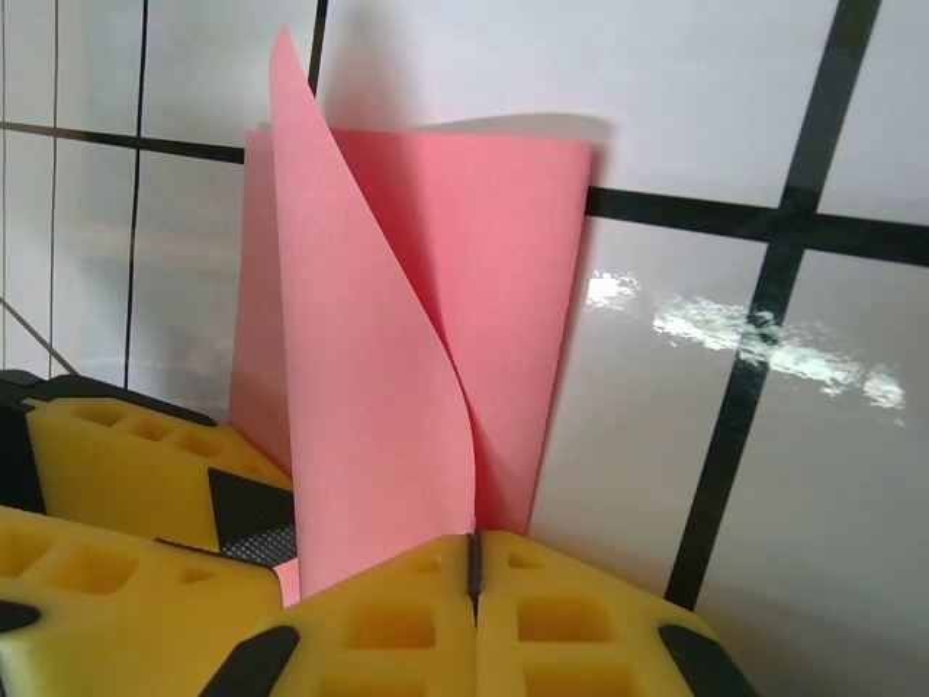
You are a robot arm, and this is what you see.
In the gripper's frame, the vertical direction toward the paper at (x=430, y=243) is up.
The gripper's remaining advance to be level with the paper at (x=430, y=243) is 0.027 meters.
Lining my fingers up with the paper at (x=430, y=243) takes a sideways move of 0.008 meters to the left.
